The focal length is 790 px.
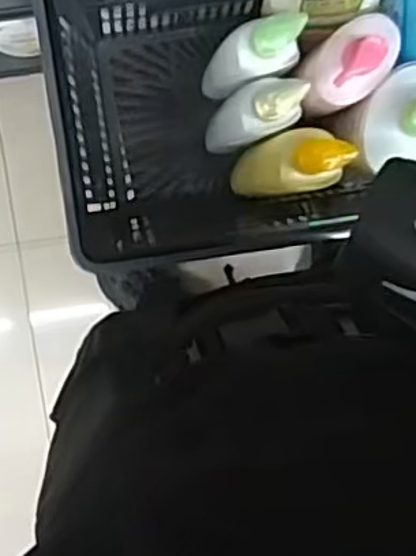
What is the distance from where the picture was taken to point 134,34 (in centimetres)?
102.2

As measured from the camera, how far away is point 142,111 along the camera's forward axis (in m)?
1.045

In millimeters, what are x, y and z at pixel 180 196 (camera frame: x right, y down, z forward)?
(-38, -109, 1065)

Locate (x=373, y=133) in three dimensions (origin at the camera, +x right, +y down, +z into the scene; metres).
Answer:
(0.173, -0.153, 0.870)

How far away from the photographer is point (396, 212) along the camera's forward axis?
1.182 ft

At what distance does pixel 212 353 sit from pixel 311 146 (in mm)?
452

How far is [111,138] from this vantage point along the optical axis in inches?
40.28

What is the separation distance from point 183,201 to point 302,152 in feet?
0.888

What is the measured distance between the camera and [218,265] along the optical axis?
74.0cm

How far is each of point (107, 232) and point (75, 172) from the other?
21.5 cm

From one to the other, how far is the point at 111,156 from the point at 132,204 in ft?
0.232

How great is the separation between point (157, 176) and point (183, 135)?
0.063 metres

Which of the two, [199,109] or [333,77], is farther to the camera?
[199,109]

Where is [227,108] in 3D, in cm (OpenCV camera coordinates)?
(2.0, -19.4, 92.3)

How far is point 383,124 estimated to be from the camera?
0.862 metres

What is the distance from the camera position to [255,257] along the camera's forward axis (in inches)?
28.55

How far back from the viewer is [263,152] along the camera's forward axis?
0.887 m

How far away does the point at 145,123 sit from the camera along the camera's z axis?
104.6 centimetres

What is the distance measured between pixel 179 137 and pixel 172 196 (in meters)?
0.077
